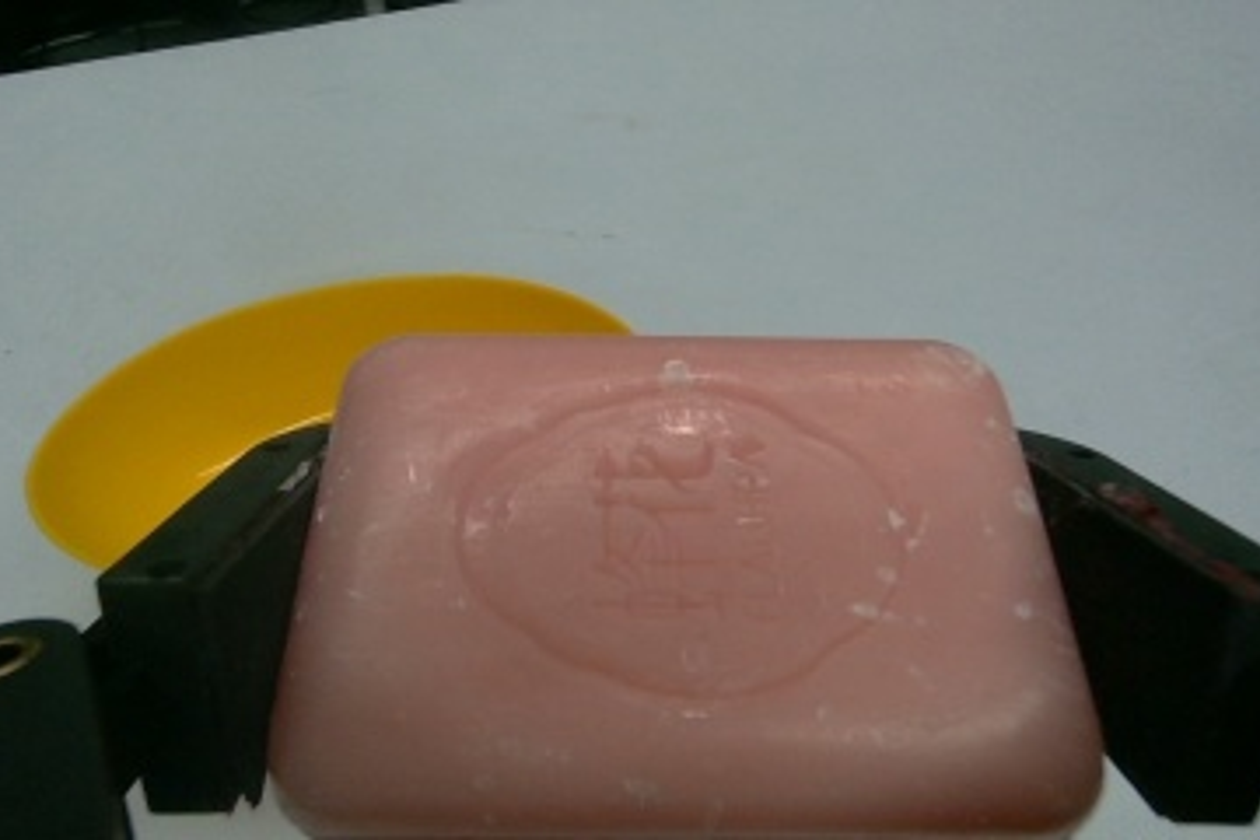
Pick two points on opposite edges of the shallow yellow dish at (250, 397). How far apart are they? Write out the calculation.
Actual size ≈ 10.9 cm
Opposite edges: (30, 497), (516, 281)
Apparent size = sqrt((516 - 30)^2 + (497 - 281)^2) = 532 px
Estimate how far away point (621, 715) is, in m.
0.06
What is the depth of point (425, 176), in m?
0.29
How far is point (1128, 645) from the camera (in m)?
0.07
